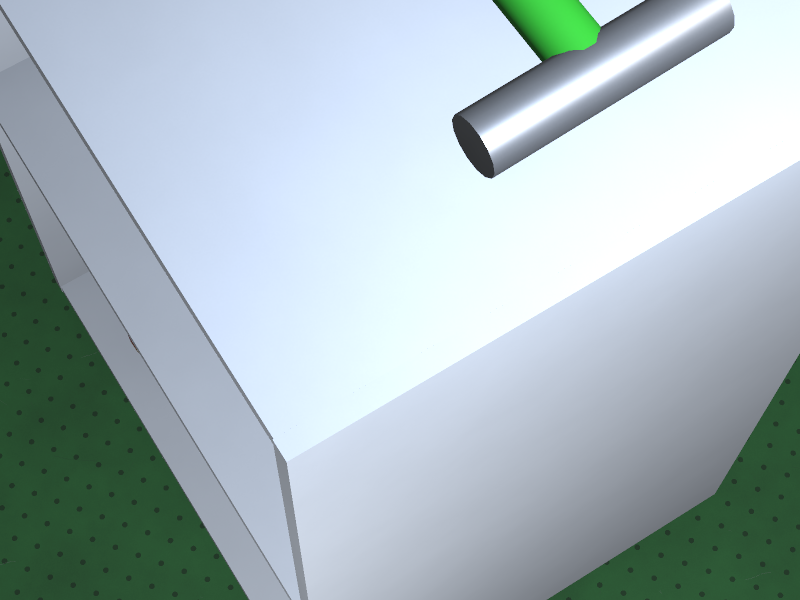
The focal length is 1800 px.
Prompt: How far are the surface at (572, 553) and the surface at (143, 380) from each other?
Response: 33.2 cm

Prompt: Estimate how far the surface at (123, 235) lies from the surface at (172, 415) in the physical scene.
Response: 28.9 cm

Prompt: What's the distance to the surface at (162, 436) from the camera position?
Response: 123.0 cm

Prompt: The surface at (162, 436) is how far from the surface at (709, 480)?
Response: 36.9 cm

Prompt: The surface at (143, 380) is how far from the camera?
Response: 124.5 cm

